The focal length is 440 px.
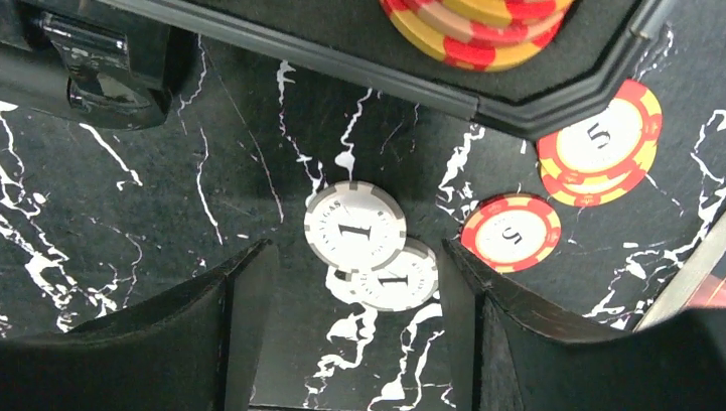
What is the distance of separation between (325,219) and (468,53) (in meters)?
0.104

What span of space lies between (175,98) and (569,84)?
0.398 ft

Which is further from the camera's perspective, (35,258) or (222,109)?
(35,258)

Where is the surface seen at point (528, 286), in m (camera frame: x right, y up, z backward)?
(0.075, -0.037, -0.196)

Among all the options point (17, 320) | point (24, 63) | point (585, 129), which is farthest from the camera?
point (17, 320)

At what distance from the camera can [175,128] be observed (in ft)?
0.505

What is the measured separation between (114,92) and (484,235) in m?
0.135

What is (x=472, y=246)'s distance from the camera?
17.8 centimetres

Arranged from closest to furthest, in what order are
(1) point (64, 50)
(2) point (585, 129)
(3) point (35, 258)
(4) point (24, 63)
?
(1) point (64, 50), (4) point (24, 63), (2) point (585, 129), (3) point (35, 258)

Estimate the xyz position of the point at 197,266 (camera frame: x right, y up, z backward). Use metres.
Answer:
(-0.073, -0.027, -0.195)

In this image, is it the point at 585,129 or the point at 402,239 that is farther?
the point at 402,239

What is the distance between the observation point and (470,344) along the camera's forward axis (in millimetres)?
94

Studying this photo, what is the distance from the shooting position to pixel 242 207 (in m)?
0.174

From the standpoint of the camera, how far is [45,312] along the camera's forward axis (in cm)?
21.8

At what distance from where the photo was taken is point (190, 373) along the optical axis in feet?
0.263

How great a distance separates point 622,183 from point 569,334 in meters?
0.115

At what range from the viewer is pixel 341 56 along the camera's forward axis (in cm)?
8.4

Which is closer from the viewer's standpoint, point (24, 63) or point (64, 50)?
point (64, 50)

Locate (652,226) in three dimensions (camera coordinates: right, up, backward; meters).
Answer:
(0.118, -0.008, -0.173)

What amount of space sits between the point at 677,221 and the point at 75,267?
25.8cm

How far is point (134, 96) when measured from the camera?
0.116 metres

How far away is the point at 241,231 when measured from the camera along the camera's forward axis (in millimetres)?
182
